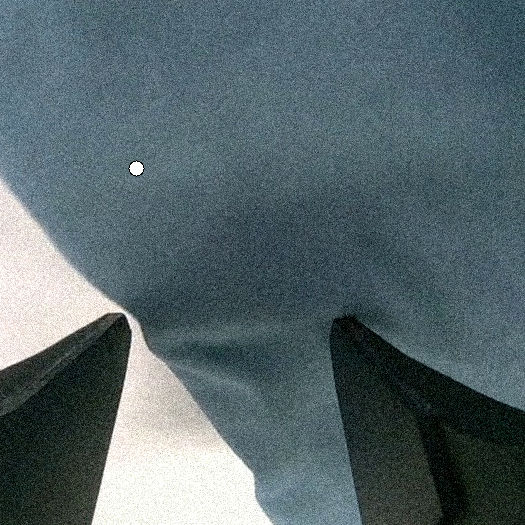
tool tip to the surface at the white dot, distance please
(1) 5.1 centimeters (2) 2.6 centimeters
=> 1
